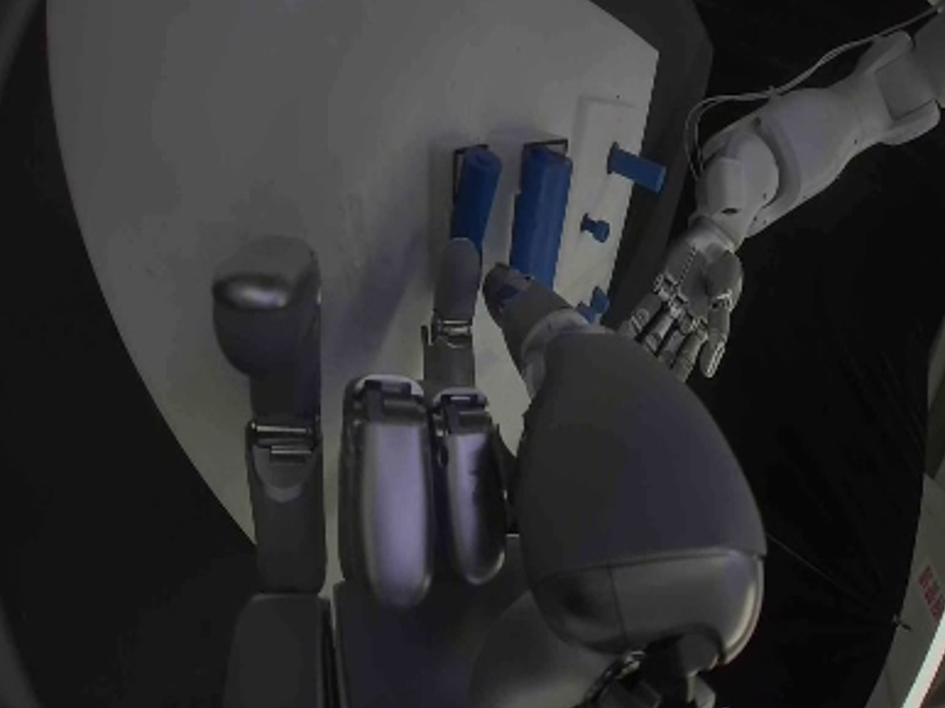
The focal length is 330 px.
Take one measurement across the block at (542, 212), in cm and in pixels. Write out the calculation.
Physical size ~ 2.4 cm
Edge pixels: (515, 209), (564, 216)
Size in the image = sqrt((564 - 515)**2 + (216 - 209)**2) = 49 px
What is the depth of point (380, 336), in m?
0.139
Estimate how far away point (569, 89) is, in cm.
17.2
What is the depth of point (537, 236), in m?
0.153
